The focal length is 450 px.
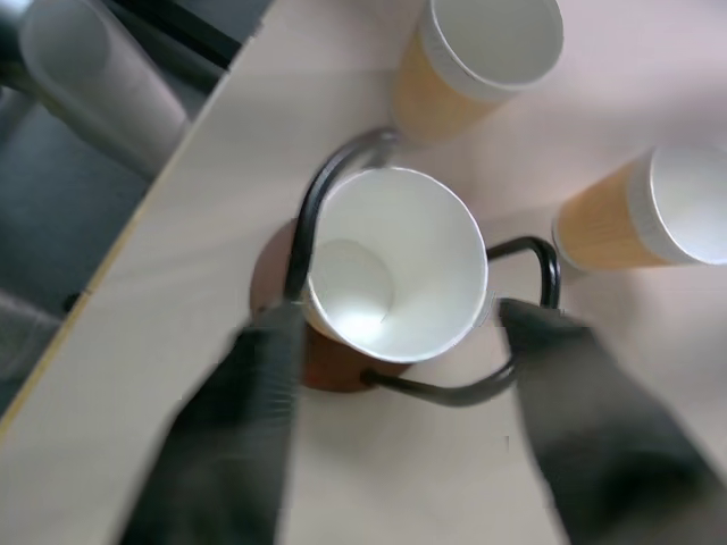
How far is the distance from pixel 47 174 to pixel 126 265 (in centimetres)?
86.9

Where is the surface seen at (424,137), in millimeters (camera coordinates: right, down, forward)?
(43, -88, 289)

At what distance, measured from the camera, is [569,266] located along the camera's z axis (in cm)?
30.9

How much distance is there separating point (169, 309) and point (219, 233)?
49mm

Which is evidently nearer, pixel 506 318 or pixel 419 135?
pixel 506 318

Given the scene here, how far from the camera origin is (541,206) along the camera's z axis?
0.311m

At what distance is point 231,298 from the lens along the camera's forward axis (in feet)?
0.801

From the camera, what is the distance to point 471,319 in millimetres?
178

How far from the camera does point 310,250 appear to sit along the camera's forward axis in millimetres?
141

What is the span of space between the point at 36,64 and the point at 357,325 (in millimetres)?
305

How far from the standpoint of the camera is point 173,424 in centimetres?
6.8

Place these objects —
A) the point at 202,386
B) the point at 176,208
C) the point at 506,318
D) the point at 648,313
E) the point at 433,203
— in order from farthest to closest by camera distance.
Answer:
1. the point at 648,313
2. the point at 176,208
3. the point at 433,203
4. the point at 506,318
5. the point at 202,386

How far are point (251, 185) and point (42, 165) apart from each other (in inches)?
34.95

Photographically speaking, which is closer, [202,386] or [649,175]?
[202,386]

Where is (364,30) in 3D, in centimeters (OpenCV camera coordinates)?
(0.4, -16.2, 29.6)

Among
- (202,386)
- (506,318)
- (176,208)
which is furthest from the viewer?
(176,208)

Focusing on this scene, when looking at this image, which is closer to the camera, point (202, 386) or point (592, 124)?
point (202, 386)

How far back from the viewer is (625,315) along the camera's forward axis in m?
0.317

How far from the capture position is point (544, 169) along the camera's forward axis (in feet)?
1.042

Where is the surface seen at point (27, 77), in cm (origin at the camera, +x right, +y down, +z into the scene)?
(-24.9, -14.8, 33.3)

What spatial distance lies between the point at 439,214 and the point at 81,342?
0.607 ft

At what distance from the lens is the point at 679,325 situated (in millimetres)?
331

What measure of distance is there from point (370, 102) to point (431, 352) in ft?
0.603
